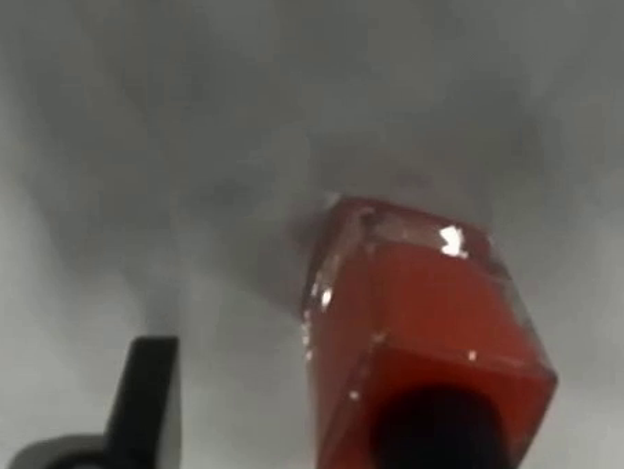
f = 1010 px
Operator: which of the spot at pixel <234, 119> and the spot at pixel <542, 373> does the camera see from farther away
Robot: The spot at pixel <234, 119>
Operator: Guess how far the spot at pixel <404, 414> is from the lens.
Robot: About 5.1 inches
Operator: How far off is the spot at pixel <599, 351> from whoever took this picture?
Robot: About 7.3 inches
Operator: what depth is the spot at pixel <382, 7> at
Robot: About 6.1 inches
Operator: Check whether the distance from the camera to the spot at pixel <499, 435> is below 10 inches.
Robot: Yep
